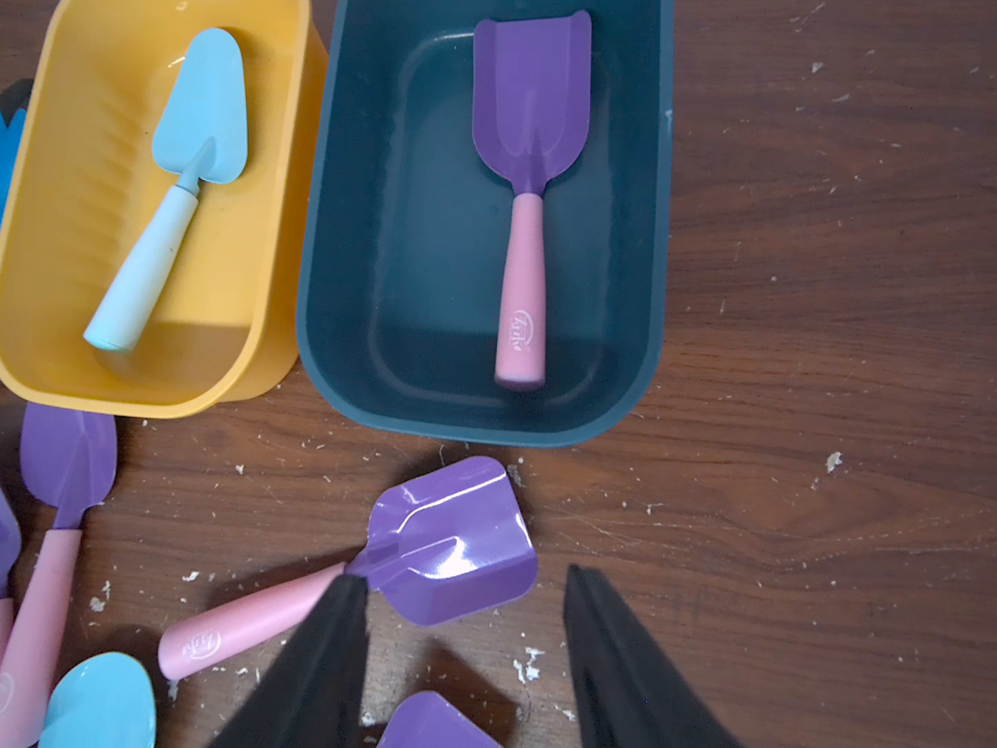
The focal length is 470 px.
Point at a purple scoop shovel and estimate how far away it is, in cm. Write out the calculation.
Position in the image: (449, 543)
Opposite edges: (161, 639), (522, 519)
Span in pixels = sqrt((522 - 161)^2 + (639 - 519)^2) = 380 px
Actual span: about 20.1 cm
Distance = focal length * actual span / span in pixels = 470 * 20.1 / 380 = 24.9 cm
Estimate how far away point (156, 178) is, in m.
0.316
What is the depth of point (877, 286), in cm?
24.6
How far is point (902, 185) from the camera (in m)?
0.252
